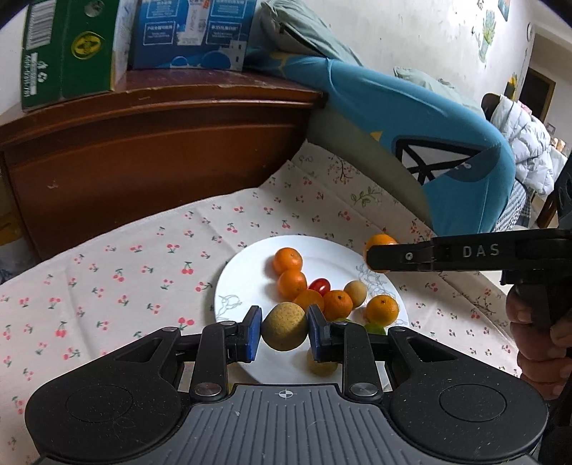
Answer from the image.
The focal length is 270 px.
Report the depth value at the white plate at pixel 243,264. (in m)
Around 0.281 m
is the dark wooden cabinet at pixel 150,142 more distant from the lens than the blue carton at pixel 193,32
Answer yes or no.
No
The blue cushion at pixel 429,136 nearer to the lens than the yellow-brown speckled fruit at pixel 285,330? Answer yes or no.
No
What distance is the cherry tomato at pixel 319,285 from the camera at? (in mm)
Around 269 mm
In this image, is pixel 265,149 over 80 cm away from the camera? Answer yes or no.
No
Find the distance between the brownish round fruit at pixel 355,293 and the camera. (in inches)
Around 10.6 in
